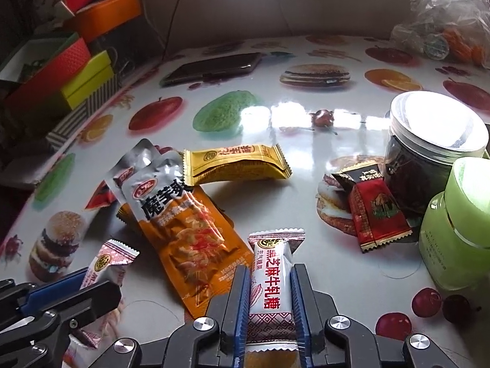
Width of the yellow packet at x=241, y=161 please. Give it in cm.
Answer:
2.6 cm
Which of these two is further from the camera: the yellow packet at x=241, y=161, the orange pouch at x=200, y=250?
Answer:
The yellow packet
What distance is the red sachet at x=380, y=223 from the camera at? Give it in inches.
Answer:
6.2 in
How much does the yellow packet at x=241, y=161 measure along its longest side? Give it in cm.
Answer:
7.9 cm
